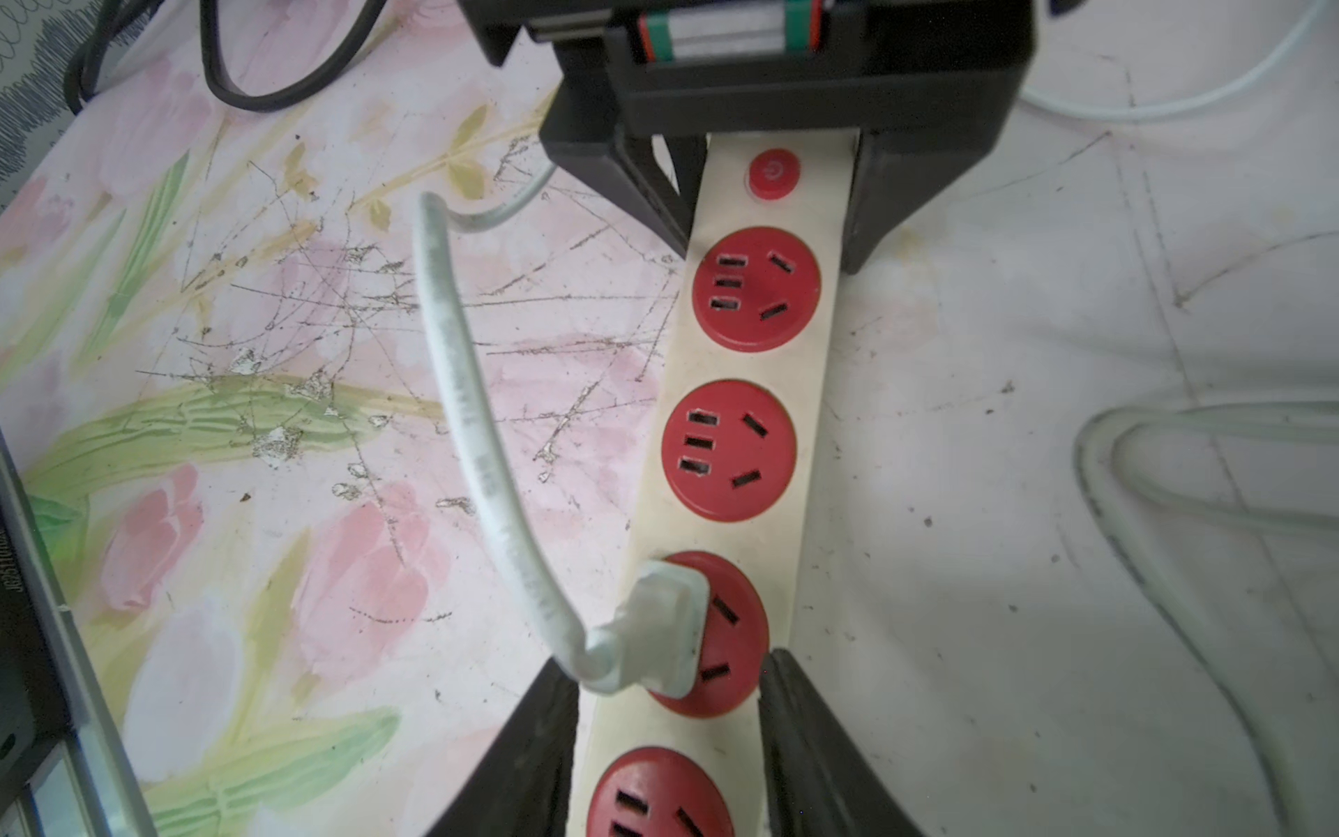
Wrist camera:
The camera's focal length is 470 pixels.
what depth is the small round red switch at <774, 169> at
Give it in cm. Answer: 14.5
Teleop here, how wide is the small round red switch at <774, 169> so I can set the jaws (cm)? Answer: 1.5
